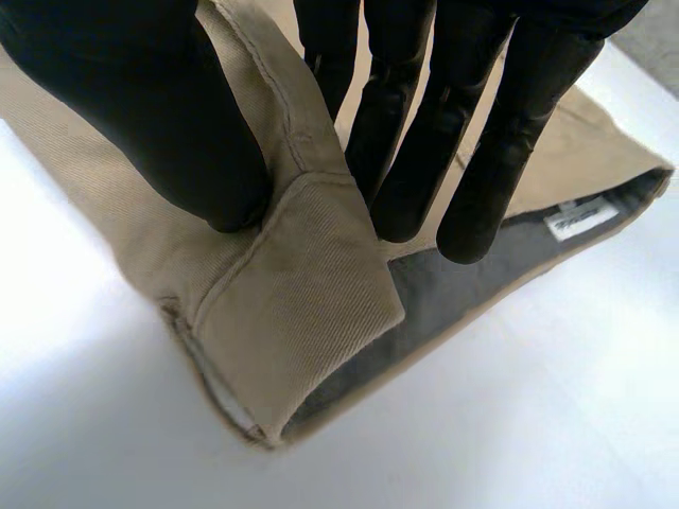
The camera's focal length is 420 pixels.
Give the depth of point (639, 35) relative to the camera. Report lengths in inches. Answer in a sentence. Point (639, 35) has a depth from the camera of 21.4 in.
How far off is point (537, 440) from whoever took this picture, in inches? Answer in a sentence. Looking through the camera, point (537, 440) is about 6.7 in away.
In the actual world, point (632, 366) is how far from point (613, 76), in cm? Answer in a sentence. Between point (632, 366) and point (613, 76), the distance is 41.3 cm.
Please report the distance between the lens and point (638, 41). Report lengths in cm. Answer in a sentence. In camera coordinates, point (638, 41) has a depth of 54.7 cm.
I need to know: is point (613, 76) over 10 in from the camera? yes
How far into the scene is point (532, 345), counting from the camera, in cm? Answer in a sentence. The distance from the camera to point (532, 345) is 19.8 cm.
